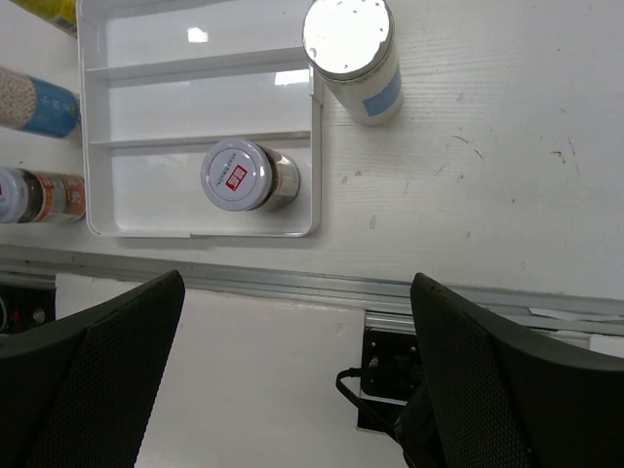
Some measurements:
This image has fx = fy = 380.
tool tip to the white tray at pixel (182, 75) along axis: 331 mm
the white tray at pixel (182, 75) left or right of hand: Left
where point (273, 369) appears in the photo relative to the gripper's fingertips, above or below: Below
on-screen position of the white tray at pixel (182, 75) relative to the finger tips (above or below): Above
